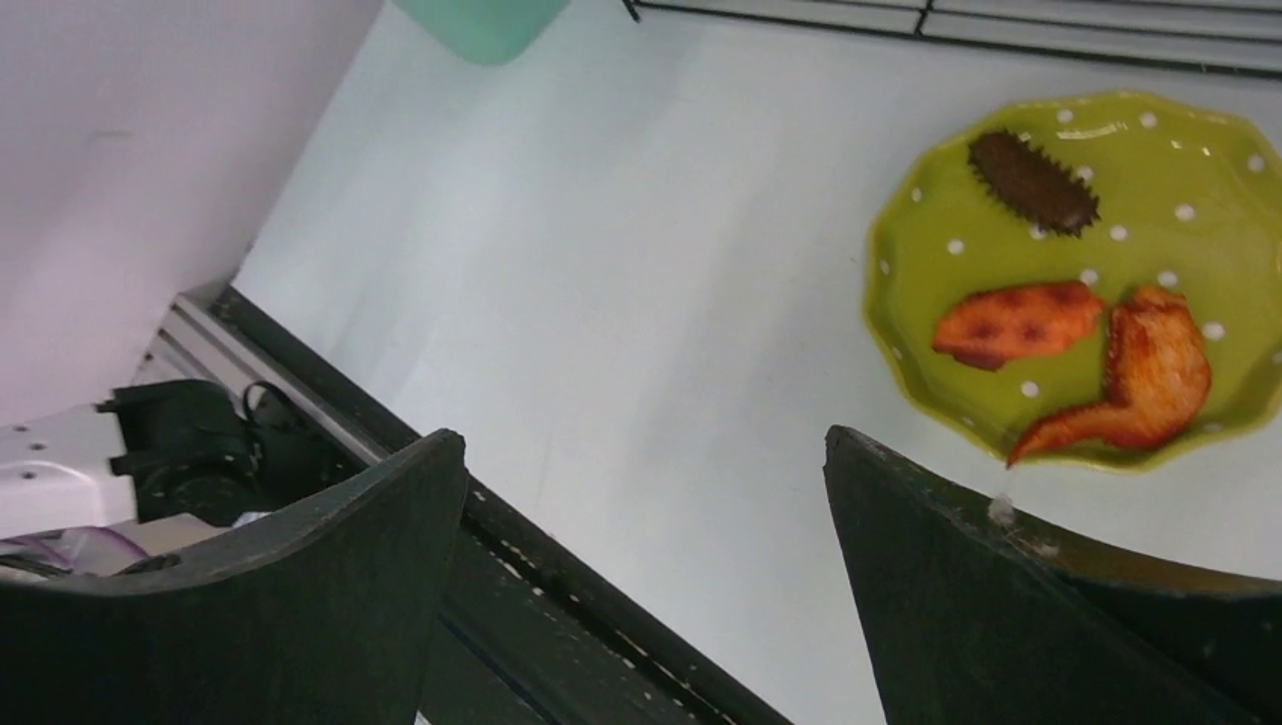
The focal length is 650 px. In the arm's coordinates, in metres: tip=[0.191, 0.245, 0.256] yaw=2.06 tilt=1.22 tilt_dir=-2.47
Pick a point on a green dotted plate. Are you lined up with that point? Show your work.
Green dotted plate: at (1176, 165)
Spot straight below the gripper: (841, 509)
Offset right in the image ≈ 0.176 m
Offset up in the image ≈ 0.159 m
Image right, in the arm's axes = (cos(yaw), sin(yaw)) = (cos(2.06), sin(2.06)) = (-0.470, 0.883)
Image up, in the arm's axes = (-sin(yaw), cos(yaw)) = (-0.883, -0.470)
Move = offset right · image right + offset up · image up = 0.176 · (-0.470, 0.883) + 0.159 · (-0.883, -0.470) = (-0.223, 0.081) m
Target = tip + move = (0.191, 0.245) + (-0.223, 0.081) = (-0.032, 0.326) m
Length of the move = √((-0.223)² + 0.081²) = 0.237 m
Lined up (within 0.02 m)? 0.237 ≥ 0.02, so no
